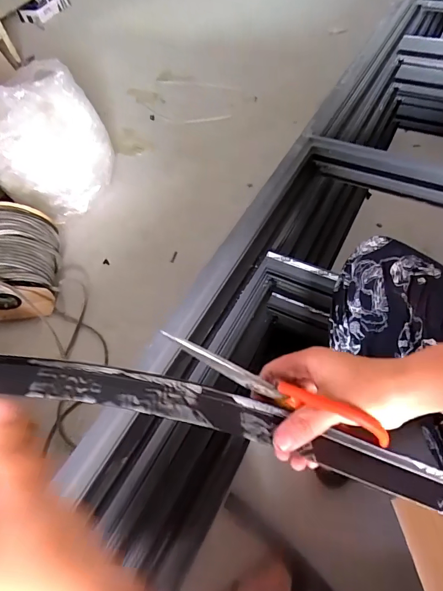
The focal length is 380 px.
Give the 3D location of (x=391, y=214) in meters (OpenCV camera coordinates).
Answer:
(0.532, -0.255, 1.138)

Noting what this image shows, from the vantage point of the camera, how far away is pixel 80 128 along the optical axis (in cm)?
128.8

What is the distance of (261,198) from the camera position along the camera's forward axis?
791 millimetres

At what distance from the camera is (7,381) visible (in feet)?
1.03

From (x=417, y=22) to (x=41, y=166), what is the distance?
4.502 ft

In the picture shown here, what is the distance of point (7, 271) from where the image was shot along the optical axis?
41.97 inches

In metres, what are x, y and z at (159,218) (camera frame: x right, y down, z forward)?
(-0.212, -0.275, 1.346)

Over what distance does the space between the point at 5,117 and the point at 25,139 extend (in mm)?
76

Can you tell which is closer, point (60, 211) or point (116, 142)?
point (60, 211)

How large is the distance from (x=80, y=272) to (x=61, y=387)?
1045mm

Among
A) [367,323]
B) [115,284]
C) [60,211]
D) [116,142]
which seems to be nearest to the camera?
[367,323]

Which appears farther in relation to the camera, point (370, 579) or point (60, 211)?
point (60, 211)

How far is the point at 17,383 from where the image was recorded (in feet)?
1.03

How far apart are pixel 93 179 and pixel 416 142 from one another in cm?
118.9

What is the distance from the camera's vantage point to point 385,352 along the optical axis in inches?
21.40

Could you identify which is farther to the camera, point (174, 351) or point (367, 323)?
point (174, 351)

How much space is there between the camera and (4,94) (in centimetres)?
113.8

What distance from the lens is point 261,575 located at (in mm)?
768

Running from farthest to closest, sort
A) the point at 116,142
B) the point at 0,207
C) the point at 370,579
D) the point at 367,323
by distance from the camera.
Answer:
1. the point at 116,142
2. the point at 0,207
3. the point at 370,579
4. the point at 367,323

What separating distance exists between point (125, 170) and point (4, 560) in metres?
1.46

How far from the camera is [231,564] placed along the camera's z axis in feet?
2.56

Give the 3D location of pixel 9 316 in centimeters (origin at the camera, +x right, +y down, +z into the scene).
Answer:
(-61.0, 5.4, 117.5)

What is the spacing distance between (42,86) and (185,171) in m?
0.50
